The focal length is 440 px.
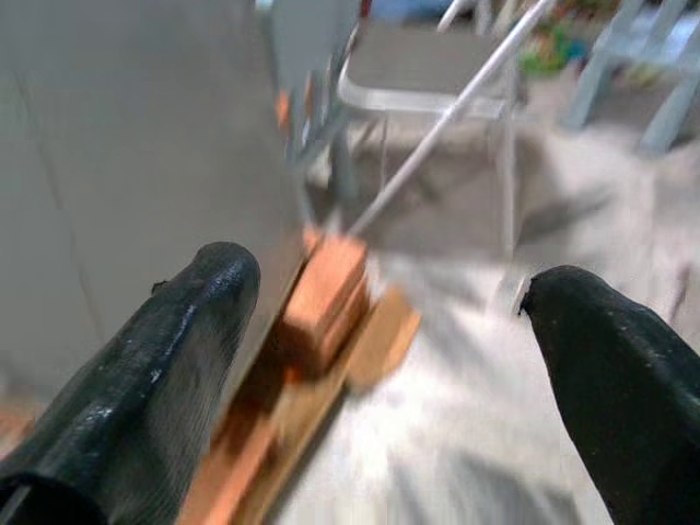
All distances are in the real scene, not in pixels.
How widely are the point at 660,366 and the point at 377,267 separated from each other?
102.9 centimetres

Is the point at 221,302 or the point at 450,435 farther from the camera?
the point at 450,435

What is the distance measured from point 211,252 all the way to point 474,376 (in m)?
0.89

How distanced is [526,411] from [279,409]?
0.48 meters

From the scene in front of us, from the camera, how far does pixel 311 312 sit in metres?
0.80

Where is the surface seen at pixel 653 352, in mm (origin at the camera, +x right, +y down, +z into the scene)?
(46, 14, 67)

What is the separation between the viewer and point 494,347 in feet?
3.08

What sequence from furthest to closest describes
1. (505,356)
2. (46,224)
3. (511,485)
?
(505,356) → (511,485) → (46,224)

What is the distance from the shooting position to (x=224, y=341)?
8.4cm

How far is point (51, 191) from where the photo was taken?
0.33m

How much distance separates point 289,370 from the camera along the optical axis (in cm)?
90.6

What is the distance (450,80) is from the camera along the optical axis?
880 mm

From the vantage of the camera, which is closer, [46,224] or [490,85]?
[46,224]

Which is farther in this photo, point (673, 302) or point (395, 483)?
point (673, 302)

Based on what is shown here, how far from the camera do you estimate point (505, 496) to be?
757mm

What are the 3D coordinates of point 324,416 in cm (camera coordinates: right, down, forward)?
(-4.7, 30.6, 86.1)

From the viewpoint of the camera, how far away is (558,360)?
88mm

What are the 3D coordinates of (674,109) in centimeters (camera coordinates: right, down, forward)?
(93.4, -42.7, 125.8)

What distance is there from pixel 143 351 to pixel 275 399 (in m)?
0.86

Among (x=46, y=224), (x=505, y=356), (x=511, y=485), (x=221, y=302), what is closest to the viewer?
(x=221, y=302)

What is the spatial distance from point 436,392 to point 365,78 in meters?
0.65

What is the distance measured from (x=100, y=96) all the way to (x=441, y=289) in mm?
830

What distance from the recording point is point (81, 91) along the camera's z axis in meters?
0.34
